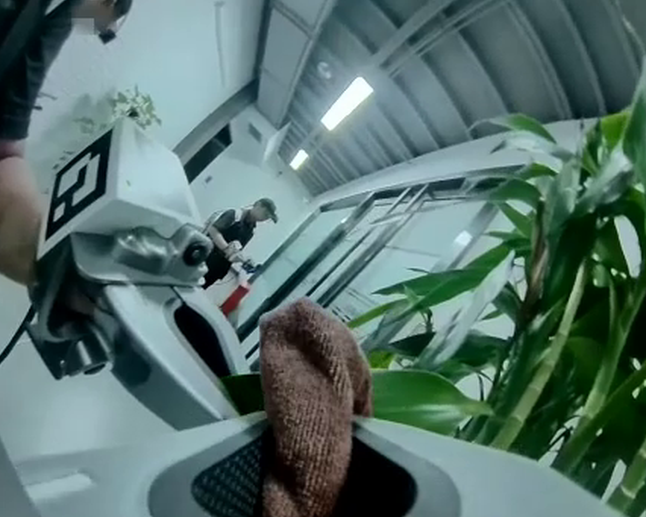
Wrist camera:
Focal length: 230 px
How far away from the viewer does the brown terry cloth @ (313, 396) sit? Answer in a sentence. I'd estimate 0.07 m.
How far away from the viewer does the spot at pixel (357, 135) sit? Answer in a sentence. I'd estimate 3.17 m.
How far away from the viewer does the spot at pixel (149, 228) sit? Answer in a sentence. I'd estimate 0.11 m.
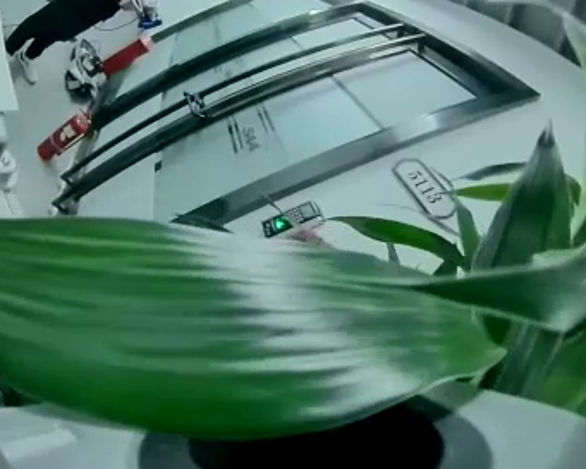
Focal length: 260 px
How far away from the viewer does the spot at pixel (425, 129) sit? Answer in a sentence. I'd estimate 0.86 m.
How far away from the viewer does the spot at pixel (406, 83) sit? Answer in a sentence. I'd estimate 1.11 m.
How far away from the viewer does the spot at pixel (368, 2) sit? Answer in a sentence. I'd estimate 1.63 m.
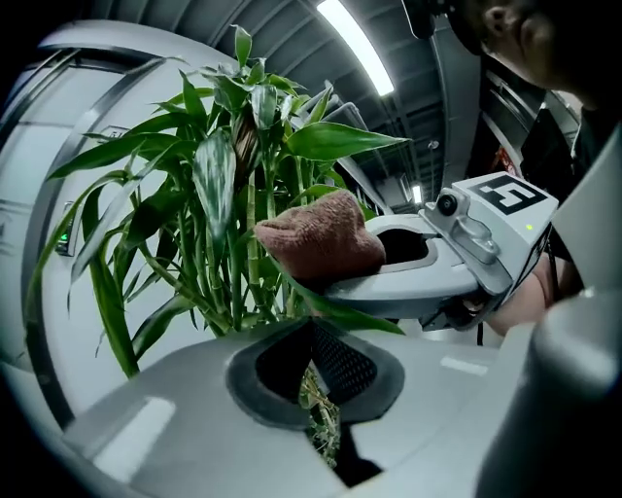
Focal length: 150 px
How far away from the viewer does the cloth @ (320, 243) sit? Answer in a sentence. I'd estimate 0.07 m.
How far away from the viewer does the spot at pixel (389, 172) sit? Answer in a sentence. I'd estimate 2.64 m.
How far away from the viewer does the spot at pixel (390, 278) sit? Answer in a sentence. I'd estimate 0.08 m.
